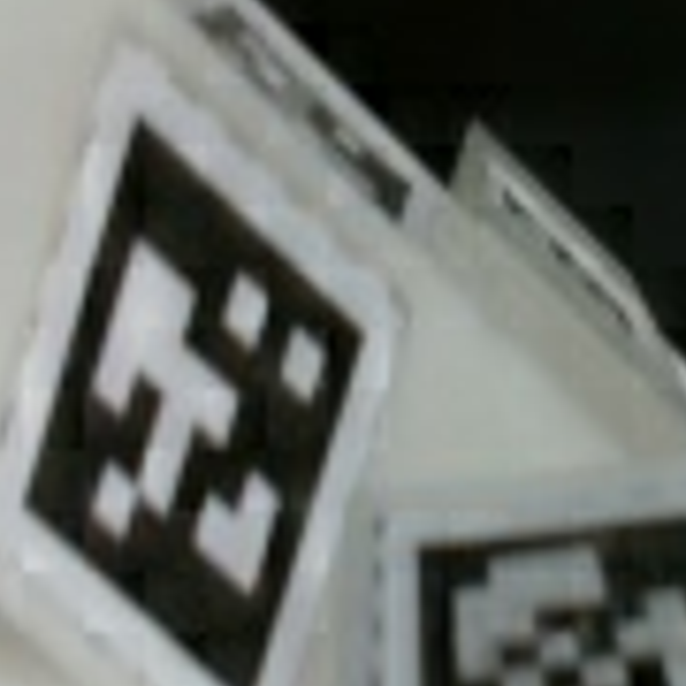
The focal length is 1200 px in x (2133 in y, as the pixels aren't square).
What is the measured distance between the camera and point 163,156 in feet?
0.322

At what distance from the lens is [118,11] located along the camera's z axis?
3.86 inches

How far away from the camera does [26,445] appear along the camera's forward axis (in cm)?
10.2

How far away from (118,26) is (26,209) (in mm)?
11

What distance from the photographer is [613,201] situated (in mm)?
188

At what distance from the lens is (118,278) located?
0.099 meters

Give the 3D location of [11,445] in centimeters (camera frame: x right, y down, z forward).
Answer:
(-2.6, 0.5, 10.2)

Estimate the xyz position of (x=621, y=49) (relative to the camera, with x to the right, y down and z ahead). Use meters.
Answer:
(0.044, -0.026, 0.186)

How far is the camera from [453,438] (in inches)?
3.71

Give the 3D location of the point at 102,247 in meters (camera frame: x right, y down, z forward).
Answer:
(-0.019, -0.004, 0.099)

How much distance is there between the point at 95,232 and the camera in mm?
99

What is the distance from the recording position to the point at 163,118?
0.098 m

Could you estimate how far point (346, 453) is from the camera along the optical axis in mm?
98
